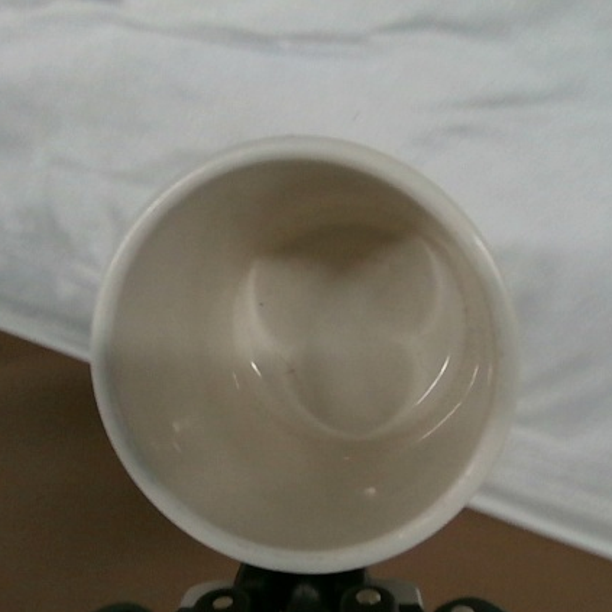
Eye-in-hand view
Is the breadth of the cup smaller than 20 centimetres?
Yep.

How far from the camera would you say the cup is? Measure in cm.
18.6

